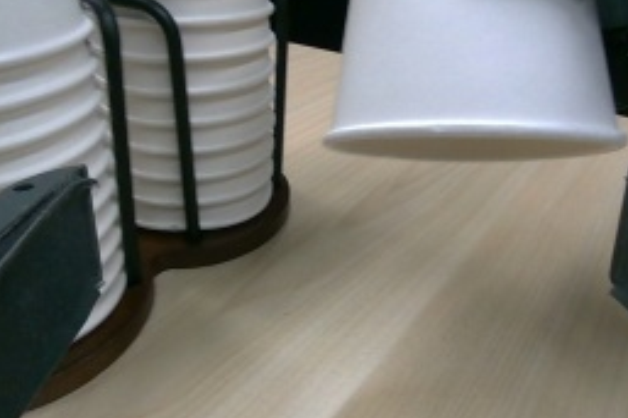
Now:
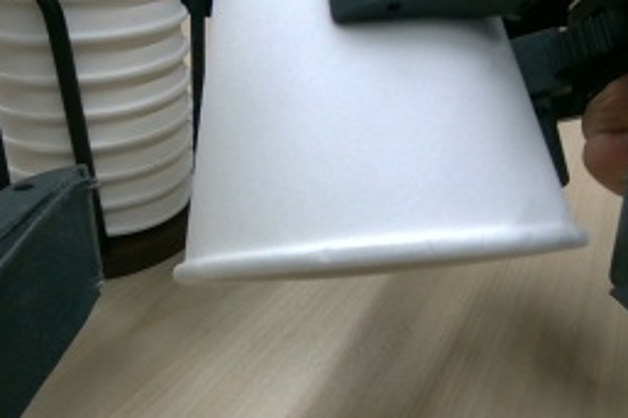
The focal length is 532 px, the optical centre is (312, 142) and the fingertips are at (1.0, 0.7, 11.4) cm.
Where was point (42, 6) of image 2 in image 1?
[164, 28]
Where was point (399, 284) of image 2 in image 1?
[468, 266]
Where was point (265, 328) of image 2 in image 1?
[339, 313]
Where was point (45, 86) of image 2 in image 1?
[162, 97]
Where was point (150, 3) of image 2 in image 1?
[246, 29]
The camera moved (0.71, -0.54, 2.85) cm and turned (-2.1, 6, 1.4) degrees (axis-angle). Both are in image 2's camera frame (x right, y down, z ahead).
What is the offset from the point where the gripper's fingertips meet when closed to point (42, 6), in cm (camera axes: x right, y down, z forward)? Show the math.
Match in image 1: (164, 28)
Lens distortion: small
With the camera's turn undone = (164, 28) rotated by (2.1, -6, -1.4) degrees = (97, 7)
Shift in x = 97 - 42 = 55 px
Pixels from centre = 97 - 312 = -215 px
Depth = (focal length * move right - pixels from centre * move ahead) / shift = (532 * 0.71 - (-215) * 2.85) / 55 = (377.72 - (-612.75)) / 55 = 990.47 / 55 = 18.0 cm
Right of the camera = (x - centre x) * depth / focal length = (42 - 312) * 18.0 / 532 = -9.1 cm
Down from the camera = (y - centre y) * depth / focal length = (6 - 142) * 18.0 / 532 = -4.6 cm
Offset = (right, down, depth) - fingertips = (-9.1, -4.6, 18.0) - (1.0, 0.7, 11.4) = (-10.1, -5.3, 6.6) cm
Between the fingers? no
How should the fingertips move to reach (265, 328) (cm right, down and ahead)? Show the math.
Match in image 1: (339, 313)
Lens distortion: small
With the camera's turn undone = (339, 313) rotated by (2.1, -6, -1.4) degrees = (287, 292)
Shift in y = 292 - 328 = -36 px
Pixels from centre = 292 - 142 = 150 px
Depth = (focal length * move down - pixels from centre * move ahead) / shift = (532 * (-0.54) - 150 * 2.85) / (-36) = (-287.28 - 427.5) / (-36) = -714.78 / (-36) = 19.9 cm
Right of the camera = (x - centre x) * depth / focal length = (265 - 312) * 19.9 / 532 = -1.8 cm
Down from the camera = (y - centre y) * depth / focal length = (328 - 142) * 19.9 / 532 = 7.0 cm
Offset = (right, down, depth) - fingertips = (-1.8, 7.0, 19.9) - (1.0, 0.7, 11.4) = (-2.8, 6.3, 8.5) cm
Between the fingers? no
